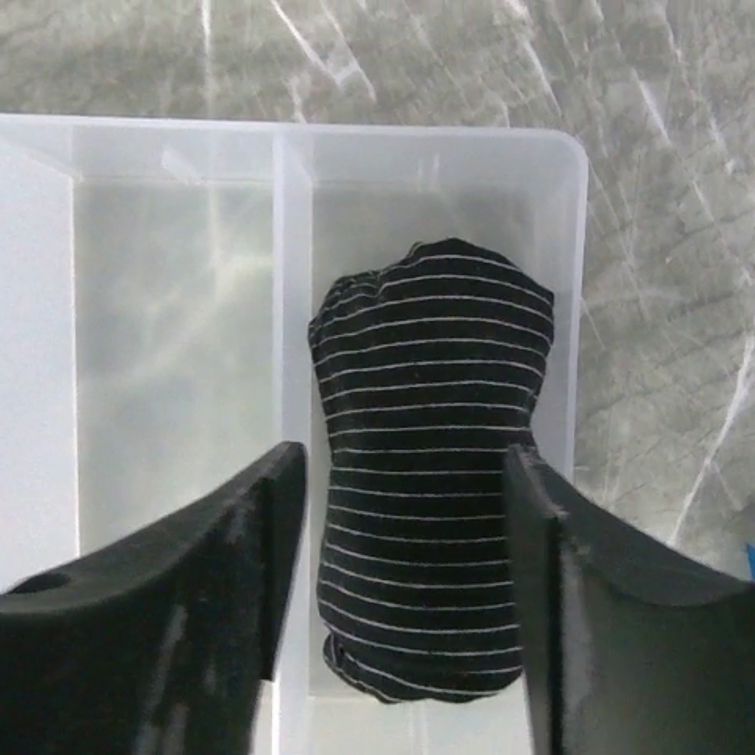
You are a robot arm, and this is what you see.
Robot, how far are your fingertips from the striped underwear at 431,329 in cm? Just the number.
3.5
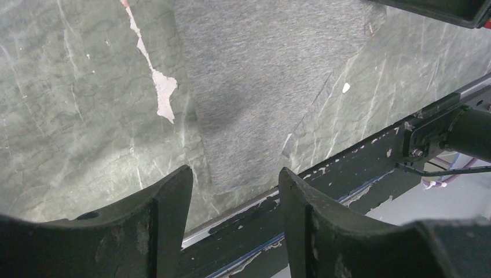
Robot, how far are your fingertips from the grey fabric at 266,46 in cm? Just the number.
10.6
